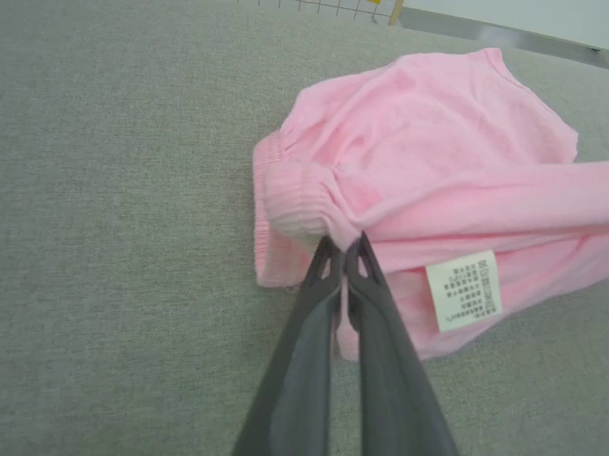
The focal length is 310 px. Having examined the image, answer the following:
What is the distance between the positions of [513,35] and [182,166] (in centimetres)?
134.3

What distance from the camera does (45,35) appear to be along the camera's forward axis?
0.23 metres

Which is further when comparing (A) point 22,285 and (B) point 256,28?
(B) point 256,28

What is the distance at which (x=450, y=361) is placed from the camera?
0.17m

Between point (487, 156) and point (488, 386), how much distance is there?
172 millimetres

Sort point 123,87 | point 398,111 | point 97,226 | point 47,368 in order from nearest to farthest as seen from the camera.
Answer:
1. point 47,368
2. point 97,226
3. point 123,87
4. point 398,111

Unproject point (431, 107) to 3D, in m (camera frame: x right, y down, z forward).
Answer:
(0.108, -0.104, 0.252)

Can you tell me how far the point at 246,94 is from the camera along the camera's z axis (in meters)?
0.23

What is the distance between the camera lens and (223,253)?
178 mm

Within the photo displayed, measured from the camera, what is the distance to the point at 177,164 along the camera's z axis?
197 mm

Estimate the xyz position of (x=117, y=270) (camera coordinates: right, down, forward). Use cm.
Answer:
(-9.6, 2.1, 16.6)

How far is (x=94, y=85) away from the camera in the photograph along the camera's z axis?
0.21 metres

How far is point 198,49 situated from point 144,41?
0.135 feet

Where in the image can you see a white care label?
(464, 291)

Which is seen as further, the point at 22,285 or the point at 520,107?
the point at 520,107

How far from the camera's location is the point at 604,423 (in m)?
0.18

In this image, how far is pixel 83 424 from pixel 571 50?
1682 mm

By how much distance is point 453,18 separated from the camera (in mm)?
950
